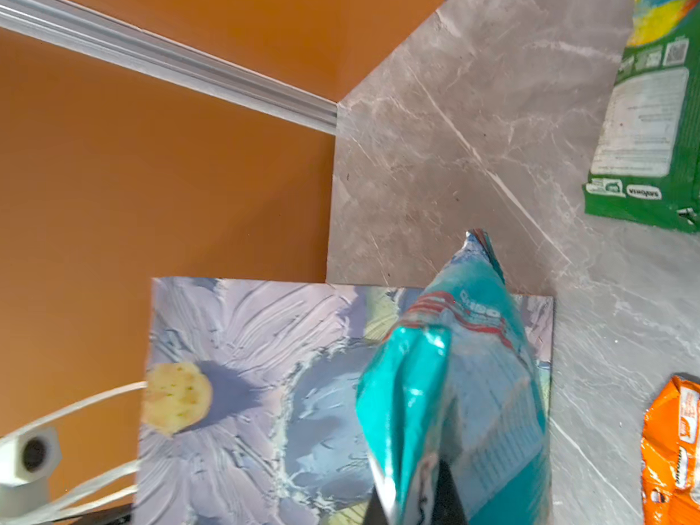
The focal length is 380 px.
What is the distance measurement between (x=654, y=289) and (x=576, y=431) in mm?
114

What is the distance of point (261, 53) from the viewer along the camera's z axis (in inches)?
24.94

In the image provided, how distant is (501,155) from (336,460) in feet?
0.975

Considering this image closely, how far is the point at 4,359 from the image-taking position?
1.870 ft

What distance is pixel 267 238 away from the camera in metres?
0.712

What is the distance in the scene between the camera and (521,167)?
33.3 centimetres

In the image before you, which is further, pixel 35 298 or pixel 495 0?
pixel 35 298

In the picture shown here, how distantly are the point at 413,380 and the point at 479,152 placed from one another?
1.178 ft

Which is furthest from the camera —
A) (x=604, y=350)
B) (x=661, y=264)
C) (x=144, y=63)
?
(x=144, y=63)

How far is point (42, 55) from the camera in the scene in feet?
1.976

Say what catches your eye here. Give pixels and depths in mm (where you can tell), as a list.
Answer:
- teal packet [458,385]
- paper bag [246,408]: 180 mm

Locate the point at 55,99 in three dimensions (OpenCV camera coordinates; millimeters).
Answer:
(-397, -211, 606)

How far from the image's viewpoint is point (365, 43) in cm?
57.5

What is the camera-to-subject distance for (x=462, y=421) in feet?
0.278

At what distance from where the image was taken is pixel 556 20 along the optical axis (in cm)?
31.4

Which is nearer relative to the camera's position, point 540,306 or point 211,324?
point 211,324

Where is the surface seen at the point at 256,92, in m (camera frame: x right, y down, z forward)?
(-0.154, -0.276, 0.705)

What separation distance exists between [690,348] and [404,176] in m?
0.377
